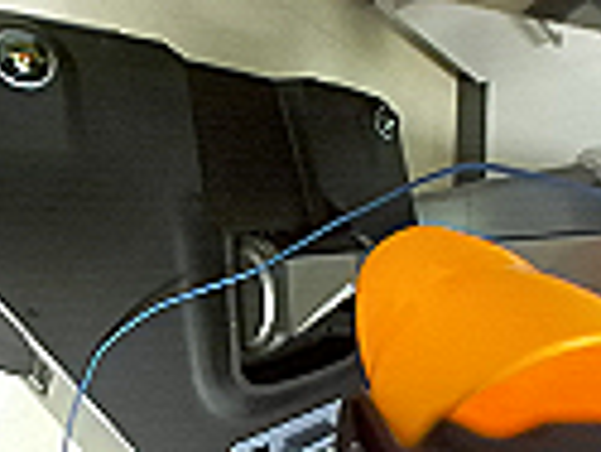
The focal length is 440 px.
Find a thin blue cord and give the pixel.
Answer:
(194, 290)

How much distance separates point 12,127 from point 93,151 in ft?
0.228

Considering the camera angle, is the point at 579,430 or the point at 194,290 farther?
the point at 194,290

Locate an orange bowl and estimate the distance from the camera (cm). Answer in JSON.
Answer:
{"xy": [488, 343], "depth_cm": 10.8}

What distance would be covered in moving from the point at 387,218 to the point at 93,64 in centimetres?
47.2

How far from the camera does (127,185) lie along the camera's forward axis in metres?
0.445

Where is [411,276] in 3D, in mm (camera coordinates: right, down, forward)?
(39, 18, 153)

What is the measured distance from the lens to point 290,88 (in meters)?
0.665

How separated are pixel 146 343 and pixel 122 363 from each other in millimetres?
26

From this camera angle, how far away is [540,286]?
122mm

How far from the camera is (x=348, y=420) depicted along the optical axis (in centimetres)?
11.7

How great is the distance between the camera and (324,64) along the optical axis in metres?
1.062

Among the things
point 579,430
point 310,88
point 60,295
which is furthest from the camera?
point 310,88

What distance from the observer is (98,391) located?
38.9 cm

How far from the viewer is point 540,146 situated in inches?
50.34

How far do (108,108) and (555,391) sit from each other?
0.455 metres

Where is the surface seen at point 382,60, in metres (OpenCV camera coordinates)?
(0.226, -0.459, 1.205)

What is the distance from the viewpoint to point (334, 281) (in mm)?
409

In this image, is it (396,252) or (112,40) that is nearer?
(396,252)
